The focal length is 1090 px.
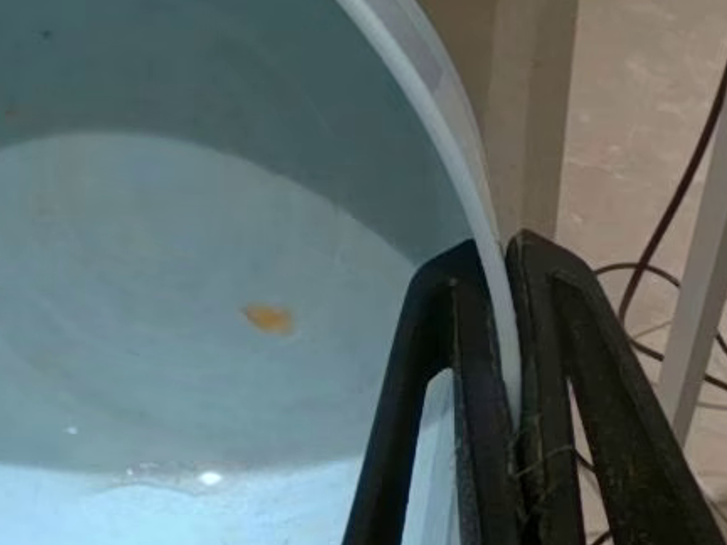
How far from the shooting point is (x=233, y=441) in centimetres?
18.5

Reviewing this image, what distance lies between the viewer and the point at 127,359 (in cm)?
18.3

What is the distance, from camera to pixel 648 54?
1429 millimetres

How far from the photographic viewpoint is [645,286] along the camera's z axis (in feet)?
3.673

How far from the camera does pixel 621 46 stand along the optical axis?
1.452 metres
